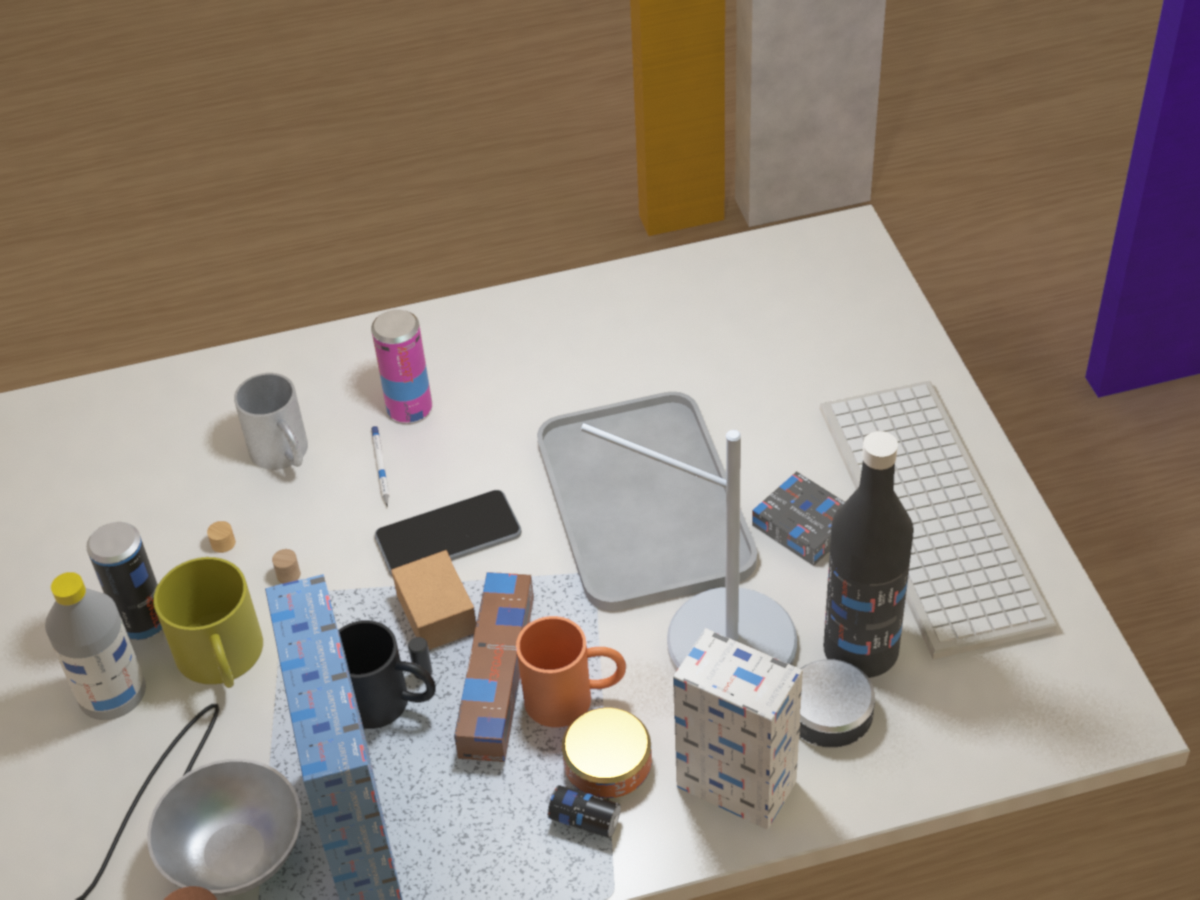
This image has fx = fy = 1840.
**Is the distance from the camera to the phone at (450, 530) smaller than the distance from the camera to the battery at (584, 811)? Return a boolean.**
False

**Pixel (758, 207) vs the bottle at (869, 566), which is nearer the lens?**
The bottle at (869, 566)

**How far away from the viewer does pixel (115, 714) sit?**
1.82 m

**Depth of the mug at (384, 684) from the viewer?**
1.76 m

**how far away is pixel (576, 643) from the camera in this shot**
1.78 m

**Range to pixel (357, 657)?**
1.82 m

**Not the pixel distance, the real one: how far is the bottle at (869, 566) from the battery at (584, 811)?**
0.35 m

**Please report the distance between the lens and pixel (169, 591).**
1.84 m

